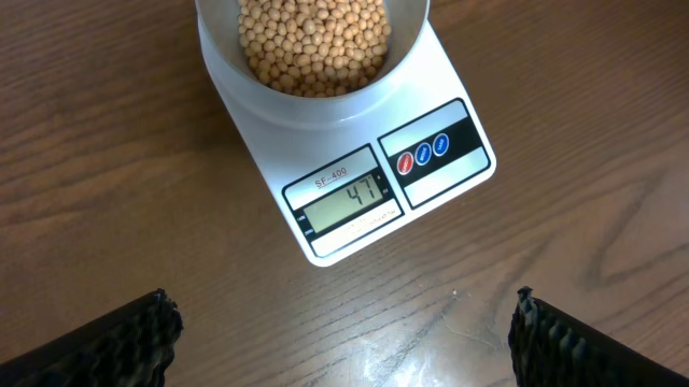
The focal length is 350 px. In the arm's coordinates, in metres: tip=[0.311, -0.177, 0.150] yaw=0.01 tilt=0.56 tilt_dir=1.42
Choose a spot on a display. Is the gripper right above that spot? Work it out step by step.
Display: pixel (355, 197)
Spot straight below the gripper: (325, 263)
Error right in the image ≈ 0.020 m
Error up in the image ≈ 0.045 m
Image right, in the arm's axes = (cos(yaw), sin(yaw)) = (cos(0.01), sin(0.01)) = (1.000, 0.010)
Image up, in the arm's axes = (-sin(yaw), cos(yaw)) = (-0.010, 1.000)
Move = error right × image right + error up × image up = 0.020 × (1.000, 0.010) + 0.045 × (-0.010, 1.000) = (0.020, 0.045) m
New position = tip + move = (0.311, -0.177) + (0.020, 0.045) = (0.331, -0.132) m
Distance to move = √(0.020² + 0.045²) = 0.049 m
Lined up (within 0.02 m)? 0.049 ≥ 0.02, so no
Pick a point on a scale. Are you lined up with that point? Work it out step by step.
Scale: pixel (360, 173)
Spot straight below the gripper: (325, 263)
Error right in the image ≈ 0.023 m
Error up in the image ≈ 0.061 m
Image right, in the arm's axes = (cos(yaw), sin(yaw)) = (cos(0.01), sin(0.01)) = (1.000, 0.010)
Image up, in the arm's axes = (-sin(yaw), cos(yaw)) = (-0.010, 1.000)
Move = error right × image right + error up × image up = 0.023 × (1.000, 0.010) + 0.061 × (-0.010, 1.000) = (0.022, 0.061) m
New position = tip + move = (0.311, -0.177) + (0.022, 0.061) = (0.333, -0.116) m
Distance to move = √(0.022² + 0.061²) = 0.065 m
Lined up (within 0.02 m)? 0.065 ≥ 0.02, so no
